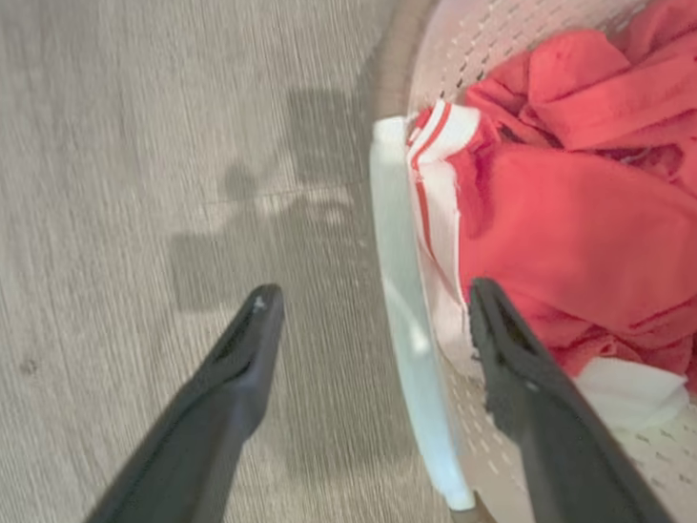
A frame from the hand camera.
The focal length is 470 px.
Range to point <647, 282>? That's 8.4 inches.
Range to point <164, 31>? That's 10.8 inches.
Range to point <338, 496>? That's 12.2 inches.
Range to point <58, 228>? That's 11.4 inches.
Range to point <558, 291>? That's 8.5 inches.
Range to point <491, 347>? That's 3.4 inches.
